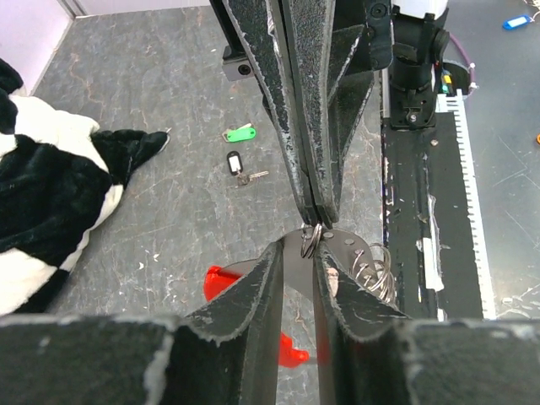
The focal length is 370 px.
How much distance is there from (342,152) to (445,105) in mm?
528

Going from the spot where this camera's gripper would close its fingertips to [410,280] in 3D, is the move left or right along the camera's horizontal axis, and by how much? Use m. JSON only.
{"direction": "right", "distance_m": 0.171}

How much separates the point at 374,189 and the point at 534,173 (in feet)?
0.742

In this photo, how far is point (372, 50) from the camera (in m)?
0.151

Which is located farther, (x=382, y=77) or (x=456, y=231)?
(x=382, y=77)

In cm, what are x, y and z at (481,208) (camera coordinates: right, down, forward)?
(29.2, 0.9, 47.8)

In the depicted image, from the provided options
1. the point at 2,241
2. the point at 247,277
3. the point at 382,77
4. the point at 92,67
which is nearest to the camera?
the point at 247,277

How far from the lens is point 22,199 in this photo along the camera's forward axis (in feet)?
1.535

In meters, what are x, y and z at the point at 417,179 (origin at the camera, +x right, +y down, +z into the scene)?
(0.217, -0.034, 0.519)

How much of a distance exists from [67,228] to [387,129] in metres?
0.483

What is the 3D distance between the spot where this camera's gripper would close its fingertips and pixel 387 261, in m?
0.346

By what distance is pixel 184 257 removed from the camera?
0.543m

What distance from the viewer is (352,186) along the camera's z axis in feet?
1.765

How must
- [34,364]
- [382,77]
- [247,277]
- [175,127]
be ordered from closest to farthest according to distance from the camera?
[34,364], [247,277], [382,77], [175,127]

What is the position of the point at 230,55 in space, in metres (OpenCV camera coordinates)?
(-0.018, -0.069, 0.171)

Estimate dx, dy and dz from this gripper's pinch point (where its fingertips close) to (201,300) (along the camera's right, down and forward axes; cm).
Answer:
(-10.4, 11.5, 35.8)

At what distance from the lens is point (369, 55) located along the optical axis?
150mm

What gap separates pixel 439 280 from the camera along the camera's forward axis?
0.447 meters

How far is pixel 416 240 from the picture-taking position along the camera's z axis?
0.479 metres

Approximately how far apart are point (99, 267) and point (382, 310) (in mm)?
564

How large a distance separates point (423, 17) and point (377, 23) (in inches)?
15.52

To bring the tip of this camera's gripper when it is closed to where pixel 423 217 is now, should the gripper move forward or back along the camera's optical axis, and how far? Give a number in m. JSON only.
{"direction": "forward", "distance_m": 0.341}

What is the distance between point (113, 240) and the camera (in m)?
0.583

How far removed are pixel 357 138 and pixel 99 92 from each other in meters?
0.526

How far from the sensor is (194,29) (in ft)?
2.608

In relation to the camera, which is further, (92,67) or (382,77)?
(92,67)
